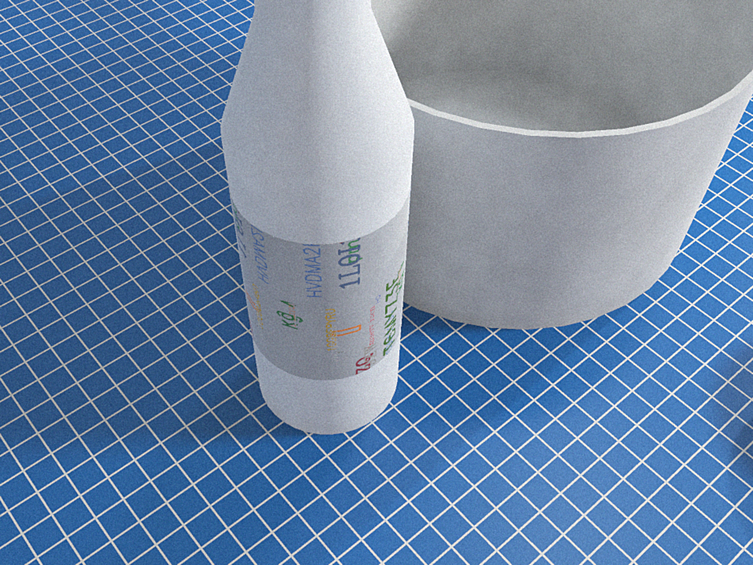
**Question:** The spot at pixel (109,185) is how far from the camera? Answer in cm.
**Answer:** 44.3 cm

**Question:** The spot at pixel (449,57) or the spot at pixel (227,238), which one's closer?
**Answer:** the spot at pixel (227,238)

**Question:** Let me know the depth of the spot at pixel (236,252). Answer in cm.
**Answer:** 41.4 cm

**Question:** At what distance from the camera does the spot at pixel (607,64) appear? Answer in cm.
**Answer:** 47.5 cm

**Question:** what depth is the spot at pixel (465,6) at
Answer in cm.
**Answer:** 47.4 cm

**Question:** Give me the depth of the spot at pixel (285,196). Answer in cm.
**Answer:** 24.8 cm

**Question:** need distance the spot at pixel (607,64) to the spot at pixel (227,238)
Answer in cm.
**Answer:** 23.3 cm

